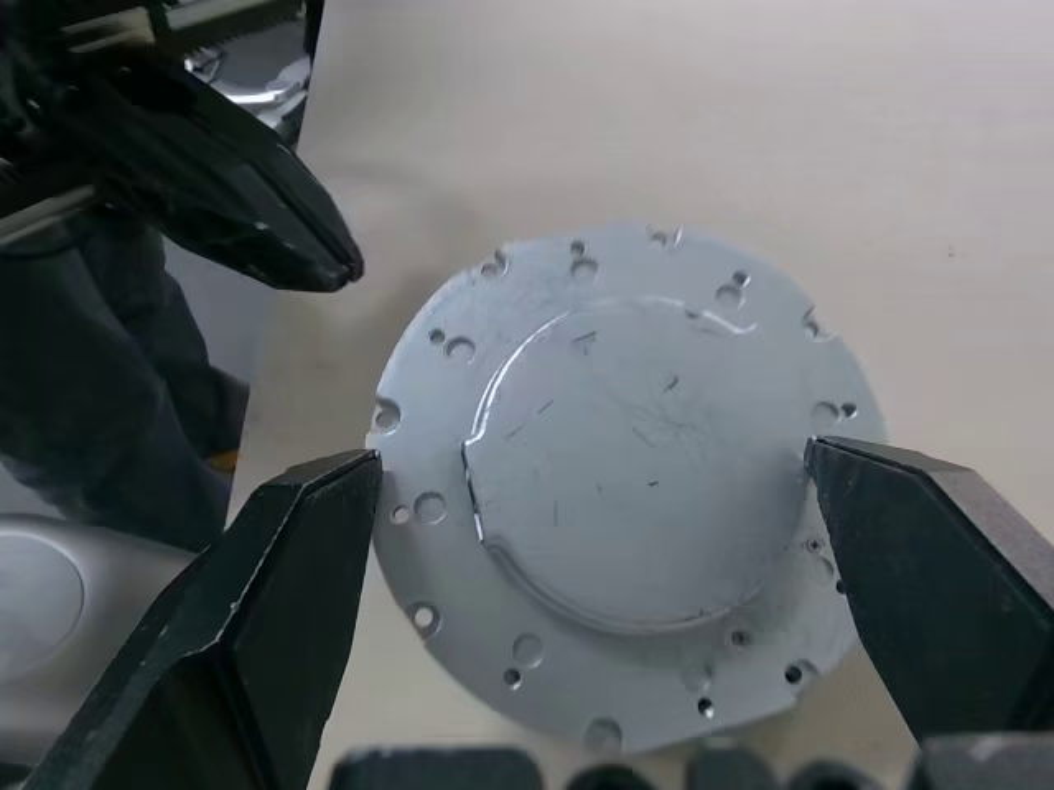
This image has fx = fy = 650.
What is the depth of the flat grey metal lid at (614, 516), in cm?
10.0
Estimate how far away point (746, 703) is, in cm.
9.1
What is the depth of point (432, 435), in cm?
10.1
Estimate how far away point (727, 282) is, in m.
0.105
